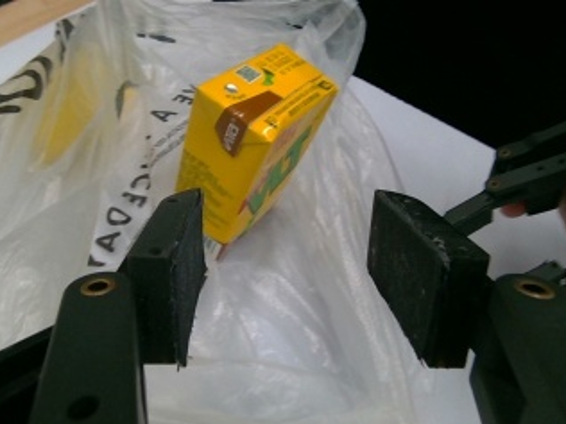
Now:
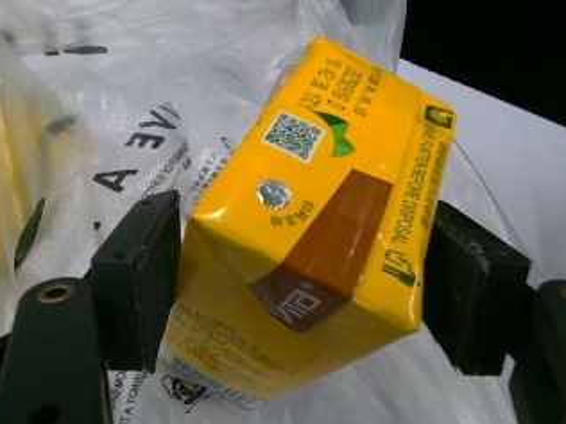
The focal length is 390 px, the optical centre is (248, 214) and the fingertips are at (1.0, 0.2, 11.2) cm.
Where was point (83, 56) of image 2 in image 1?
[158, 42]
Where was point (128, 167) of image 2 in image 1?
[172, 110]
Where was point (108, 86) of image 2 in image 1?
[166, 65]
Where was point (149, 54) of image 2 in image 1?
[198, 50]
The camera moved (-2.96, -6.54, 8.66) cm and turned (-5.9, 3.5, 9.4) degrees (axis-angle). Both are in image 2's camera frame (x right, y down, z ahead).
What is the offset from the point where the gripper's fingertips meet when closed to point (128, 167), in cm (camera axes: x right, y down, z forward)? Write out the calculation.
Match in image 1: (172, 110)
Lens distortion: small
With the camera's turn undone = (172, 110) rotated by (5.9, -3.5, -9.4) degrees = (124, 80)
Parallax in y = 80 - 167 = -87 px
Pixels from centre = 80 - 214 = -134 px
Depth = (focal length · move down - pixels from centre · move ahead) / parallax = (390 · (-6.54) - (-134) · 8.66) / (-87) = (-2550.6 - (-1160.44)) / (-87) = -1390.16 / (-87) = 16.0 cm
Right of the camera = (x - centre x) · depth / focal length = (128 - 248) · 16.0 / 390 = -4.9 cm
Down from the camera = (y - centre y) · depth / focal length = (167 - 214) · 16.0 / 390 = -1.9 cm
From the fingertips = (right, down, depth) - fingertips = (-4.9, -1.9, 16.0) - (1.0, 0.2, 11.2) = (-5.9, -2.1, 4.8) cm
Is that point where the fingertips would close? no
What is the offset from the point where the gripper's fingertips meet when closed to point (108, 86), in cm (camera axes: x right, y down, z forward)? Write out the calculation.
Match in image 1: (166, 65)
Lens distortion: small
With the camera's turn undone = (166, 65) rotated by (5.9, -3.5, -9.4) degrees = (108, 33)
Parallax in y = 33 - 86 = -53 px
Pixels from centre = 33 - 214 = -181 px
Depth = (focal length · move down - pixels from centre · move ahead) / parallax = (390 · (-6.54) - (-181) · 8.66) / (-53) = (-2550.6 - (-1567.46)) / (-53) = -983.14 / (-53) = 18.5 cm
Right of the camera = (x - centre x) · depth / focal length = (108 - 248) · 18.5 / 390 = -6.6 cm
Down from the camera = (y - centre y) · depth / focal length = (86 - 214) · 18.5 / 390 = -6.1 cm
From the fingertips = (right, down, depth) - fingertips = (-6.6, -6.1, 18.5) - (1.0, 0.2, 11.2) = (-7.6, -6.3, 7.3) cm
Is that point where the fingertips would close? no
